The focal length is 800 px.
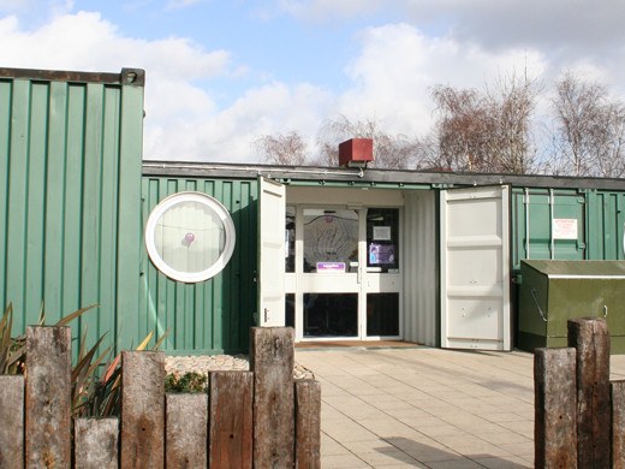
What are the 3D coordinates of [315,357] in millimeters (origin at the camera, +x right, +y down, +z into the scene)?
(39, 1579, 10250)

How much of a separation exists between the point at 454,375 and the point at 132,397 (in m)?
6.10

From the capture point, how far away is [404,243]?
484 inches

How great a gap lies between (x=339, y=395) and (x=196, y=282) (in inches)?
144

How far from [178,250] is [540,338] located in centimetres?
488

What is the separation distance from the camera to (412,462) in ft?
16.9

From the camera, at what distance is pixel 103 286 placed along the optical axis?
18.7 ft

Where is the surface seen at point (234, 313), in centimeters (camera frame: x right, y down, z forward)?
(-104, 105, 1073)

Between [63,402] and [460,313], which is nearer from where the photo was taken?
[63,402]

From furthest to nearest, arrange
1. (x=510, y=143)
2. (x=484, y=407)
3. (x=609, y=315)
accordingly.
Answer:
1. (x=510, y=143)
2. (x=609, y=315)
3. (x=484, y=407)

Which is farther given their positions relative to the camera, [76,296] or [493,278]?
[493,278]

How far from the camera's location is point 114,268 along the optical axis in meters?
5.70

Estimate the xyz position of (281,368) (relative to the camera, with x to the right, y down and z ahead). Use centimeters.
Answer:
(-13, 57, 340)

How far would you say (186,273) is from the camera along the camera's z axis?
10.7 meters

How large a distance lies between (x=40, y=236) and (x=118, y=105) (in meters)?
1.08

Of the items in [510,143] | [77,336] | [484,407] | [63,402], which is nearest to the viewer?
[63,402]

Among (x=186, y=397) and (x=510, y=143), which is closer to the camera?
(x=186, y=397)

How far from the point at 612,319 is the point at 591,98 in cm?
2282

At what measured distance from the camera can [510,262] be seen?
416 inches

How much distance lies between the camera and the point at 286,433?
134 inches

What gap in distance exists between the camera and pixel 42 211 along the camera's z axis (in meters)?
5.65

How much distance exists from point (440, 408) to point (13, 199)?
3.90 metres

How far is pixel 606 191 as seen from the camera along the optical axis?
1187cm
